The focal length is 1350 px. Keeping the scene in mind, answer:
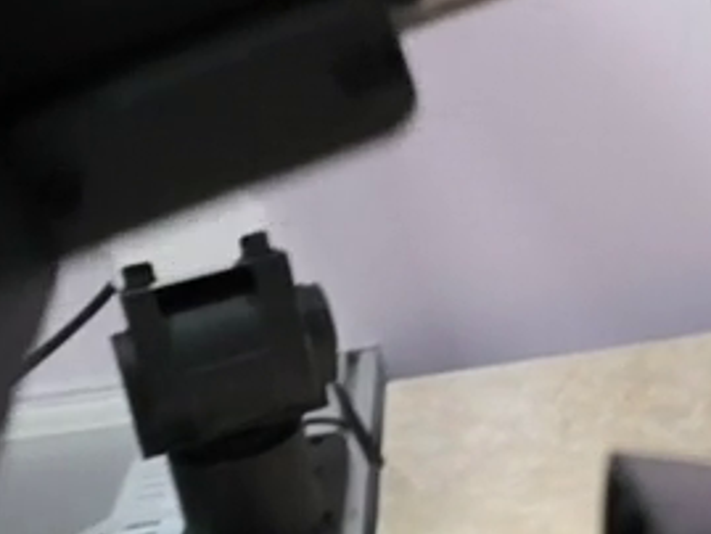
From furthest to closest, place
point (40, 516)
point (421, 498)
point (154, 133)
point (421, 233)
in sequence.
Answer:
point (421, 233)
point (40, 516)
point (421, 498)
point (154, 133)

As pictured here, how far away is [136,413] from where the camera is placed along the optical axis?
1.735 feet

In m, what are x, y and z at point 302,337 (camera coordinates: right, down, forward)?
(-0.021, 0.027, 0.524)

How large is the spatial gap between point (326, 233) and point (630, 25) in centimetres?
21.0

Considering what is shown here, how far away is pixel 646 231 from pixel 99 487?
0.341m

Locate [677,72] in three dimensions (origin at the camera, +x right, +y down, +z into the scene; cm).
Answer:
(18.0, -10.9, 73.8)

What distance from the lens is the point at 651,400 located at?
26.68 inches

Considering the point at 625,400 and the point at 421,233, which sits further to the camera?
the point at 421,233

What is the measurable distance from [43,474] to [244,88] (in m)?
0.609

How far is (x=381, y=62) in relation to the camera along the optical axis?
156 mm

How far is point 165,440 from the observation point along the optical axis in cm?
53.4

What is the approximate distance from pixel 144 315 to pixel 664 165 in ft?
1.189

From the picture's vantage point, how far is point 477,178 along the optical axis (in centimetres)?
76.7

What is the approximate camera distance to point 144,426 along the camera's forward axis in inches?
20.88

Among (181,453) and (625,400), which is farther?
(625,400)

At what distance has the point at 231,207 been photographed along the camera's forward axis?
0.776 meters

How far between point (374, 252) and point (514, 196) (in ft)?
0.288

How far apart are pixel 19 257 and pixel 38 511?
569mm

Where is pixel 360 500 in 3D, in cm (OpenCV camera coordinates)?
(0.2, 11.0, 63.2)

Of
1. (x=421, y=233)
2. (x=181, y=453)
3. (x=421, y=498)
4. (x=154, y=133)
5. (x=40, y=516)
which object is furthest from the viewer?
(x=421, y=233)

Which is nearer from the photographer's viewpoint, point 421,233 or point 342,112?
point 342,112

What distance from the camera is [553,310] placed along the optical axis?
31.16 inches

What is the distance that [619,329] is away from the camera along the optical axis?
79.3 cm
